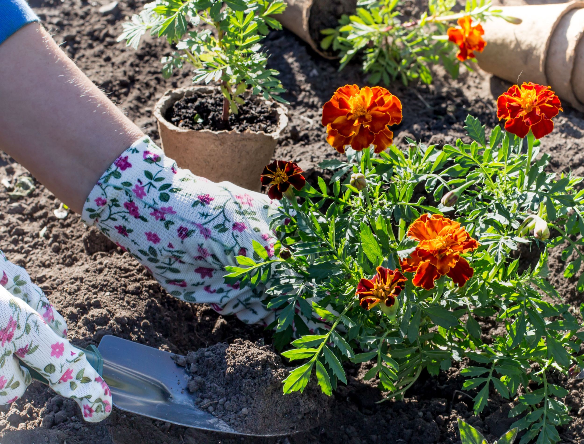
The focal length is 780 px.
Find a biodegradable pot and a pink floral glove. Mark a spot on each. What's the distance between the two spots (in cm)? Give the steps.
Biodegradable pot: at (217, 145), depth ≈ 73.9 cm
Pink floral glove: at (183, 226), depth ≈ 62.5 cm
Difference in the image plane ≈ 7.8 cm
Depth difference = 73.9 - 62.5 = 11.4 cm
Straight-line distance = √(difference in the image plane² + depth difference²) = √(7.8² + 11.4²) = 13.8 cm
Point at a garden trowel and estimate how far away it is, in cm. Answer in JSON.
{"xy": [146, 384], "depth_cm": 56.7}
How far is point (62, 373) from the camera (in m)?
0.512
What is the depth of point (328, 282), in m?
0.549
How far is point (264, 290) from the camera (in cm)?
63.0
